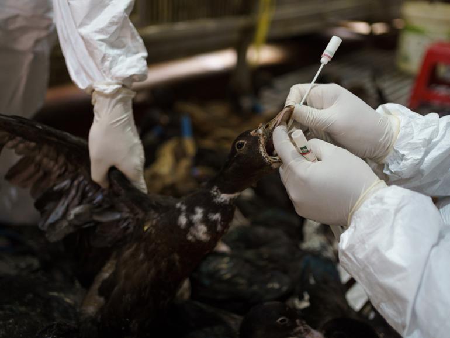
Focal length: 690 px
In the real scene, the surface at <59, 207> and the latex glove at <345, 120> are separated by 42.0 cm, point to point.
The distance from the camera to the latex glove at <345, 120> is 81.6 cm.
The distance separating the surface at <9, 289> and the surface at <130, 179> is roughly 23.5 cm.
The distance from the camera to the surface at <293, 168> comes out to 77.2 cm.
From where the picture was taken, the surface at <59, 207> is about 96.8 cm away.
From the lens, the surface at <130, 179> is about 95.3 cm away.
